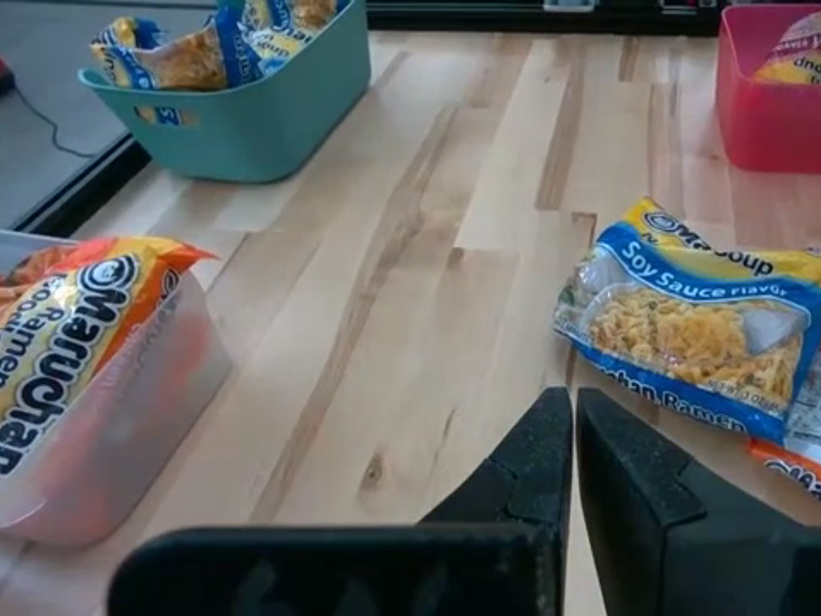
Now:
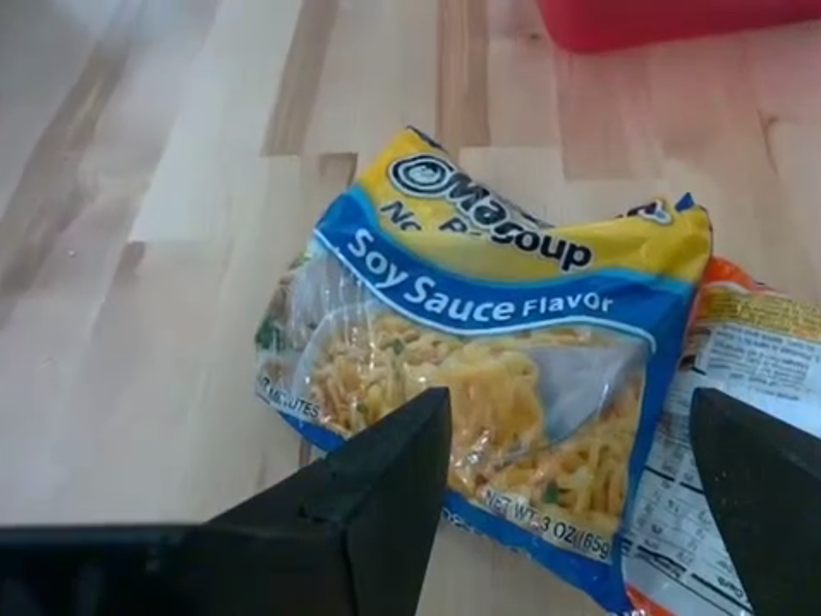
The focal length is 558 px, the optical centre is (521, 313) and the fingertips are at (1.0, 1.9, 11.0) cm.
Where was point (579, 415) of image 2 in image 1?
[767, 343]
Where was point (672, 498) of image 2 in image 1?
[815, 414]
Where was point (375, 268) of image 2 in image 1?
[637, 265]
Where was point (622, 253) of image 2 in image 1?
[792, 269]
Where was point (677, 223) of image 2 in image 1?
out of view
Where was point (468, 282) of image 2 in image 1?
[695, 276]
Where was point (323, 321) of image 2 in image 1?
[603, 291]
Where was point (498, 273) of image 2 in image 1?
[715, 273]
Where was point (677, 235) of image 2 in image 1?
out of view
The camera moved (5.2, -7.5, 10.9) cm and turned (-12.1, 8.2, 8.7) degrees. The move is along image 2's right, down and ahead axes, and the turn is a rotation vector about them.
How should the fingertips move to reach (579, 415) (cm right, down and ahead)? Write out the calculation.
In image 1: (767, 343)
Lens distortion: small
With the camera's turn undone = (767, 343) rotated by (12.1, -8.2, -8.7) degrees = (673, 195)
Parallax in y = 195 - 415 = -220 px
Pixels from centre = 195 - 313 = -118 px
Depth = (focal length * move down - pixels from centre * move ahead) / parallax = (558 * (-7.5) - (-118) * 10.9) / (-220) = (-4185 - (-1286.2)) / (-220) = -2898.8 / (-220) = 13.2 cm
Right of the camera = (x - centre x) * depth / focal length = (579 - 521) * 13.2 / 558 = 1.4 cm
Down from the camera = (y - centre y) * depth / focal length = (415 - 313) * 13.2 / 558 = 2.4 cm
Offset = (right, down, depth) - fingertips = (1.4, 2.4, 13.2) - (1.0, 1.9, 11.0) = (0.4, 0.5, 2.2) cm
Is that point where the fingertips would close? no
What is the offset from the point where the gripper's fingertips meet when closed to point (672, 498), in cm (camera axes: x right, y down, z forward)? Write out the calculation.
In image 1: (815, 414)
Lens distortion: small
With the camera's turn undone = (815, 414) rotated by (12.1, -8.2, -8.7) degrees = (720, 256)
Parallax in y = 256 - 498 = -242 px
Pixels from centre = 256 - 313 = -57 px
Depth = (focal length * move down - pixels from centre * move ahead) / parallax = (558 * (-7.5) - (-57) * 10.9) / (-242) = (-4185 - (-621.3)) / (-242) = -3563.7 / (-242) = 14.7 cm
Right of the camera = (x - centre x) * depth / focal length = (672 - 521) * 14.7 / 558 = 4.0 cm
Down from the camera = (y - centre y) * depth / focal length = (498 - 313) * 14.7 / 558 = 4.9 cm
Offset = (right, down, depth) - fingertips = (4.0, 4.9, 14.7) - (1.0, 1.9, 11.0) = (3.0, 3.0, 3.7) cm
Is that point where the fingertips would close? no
